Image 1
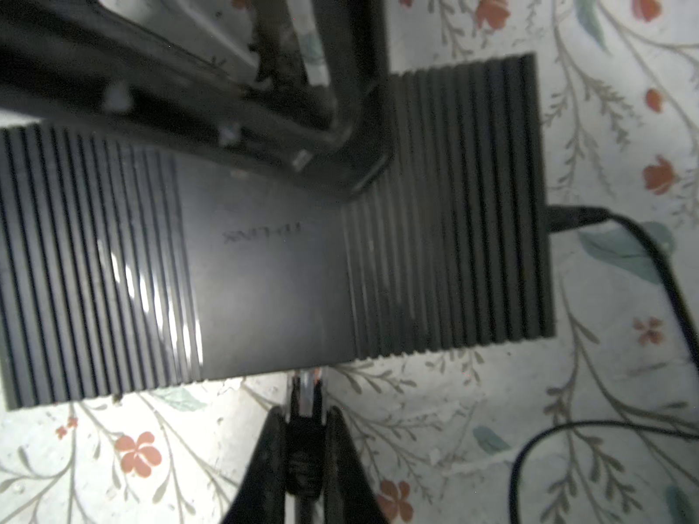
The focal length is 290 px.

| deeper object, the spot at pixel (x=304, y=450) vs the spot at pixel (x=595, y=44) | the spot at pixel (x=595, y=44) |
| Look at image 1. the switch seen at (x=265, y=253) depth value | 7 cm |
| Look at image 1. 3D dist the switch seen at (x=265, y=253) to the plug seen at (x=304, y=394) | 5 cm |
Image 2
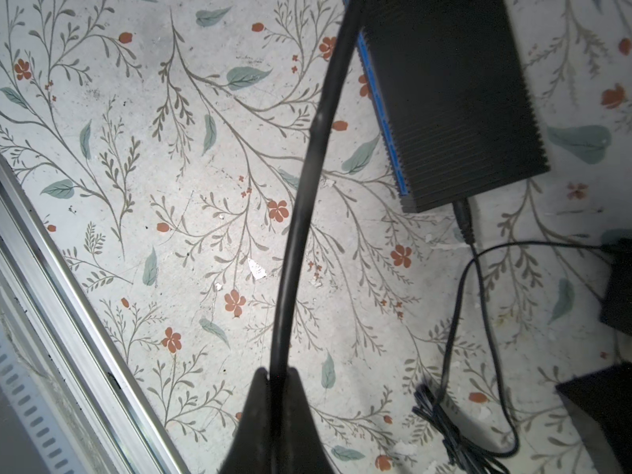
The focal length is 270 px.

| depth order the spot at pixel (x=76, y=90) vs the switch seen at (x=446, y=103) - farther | the spot at pixel (x=76, y=90) |
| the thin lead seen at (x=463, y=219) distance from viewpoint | 17 cm |
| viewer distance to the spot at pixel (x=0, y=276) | 20 cm |
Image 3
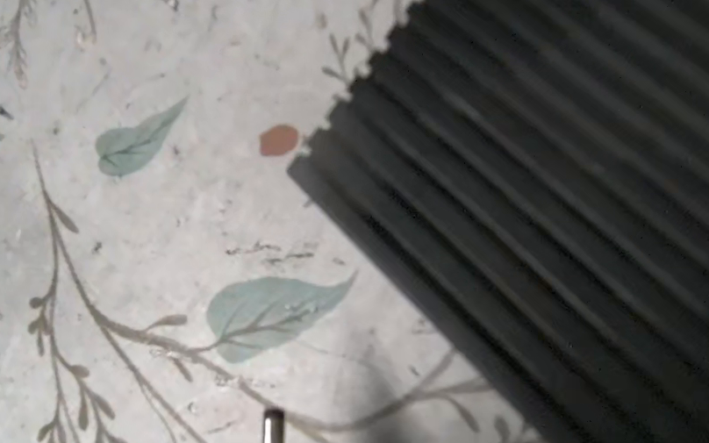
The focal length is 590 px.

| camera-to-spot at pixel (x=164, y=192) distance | 12 cm |
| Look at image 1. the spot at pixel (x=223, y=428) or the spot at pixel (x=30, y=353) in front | the spot at pixel (x=30, y=353) |
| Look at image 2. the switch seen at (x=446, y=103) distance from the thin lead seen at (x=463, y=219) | 6 cm |
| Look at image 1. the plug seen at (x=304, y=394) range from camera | 9 cm |
